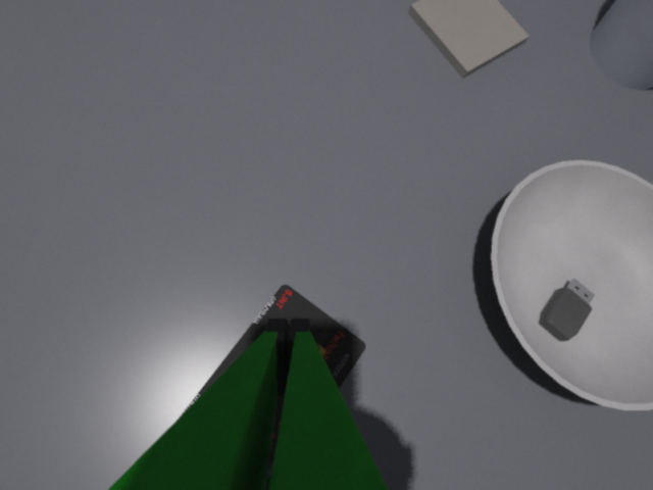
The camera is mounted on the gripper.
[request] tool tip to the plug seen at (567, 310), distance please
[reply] 16.3 centimetres, roughly.
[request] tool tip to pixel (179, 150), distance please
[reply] 14.1 centimetres, roughly.
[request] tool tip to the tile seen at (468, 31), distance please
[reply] 24.9 centimetres, roughly.
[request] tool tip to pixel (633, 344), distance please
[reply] 20.4 centimetres, roughly.
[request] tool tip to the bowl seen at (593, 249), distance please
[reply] 20.4 centimetres, roughly.
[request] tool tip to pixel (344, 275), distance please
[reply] 8.7 centimetres, roughly.
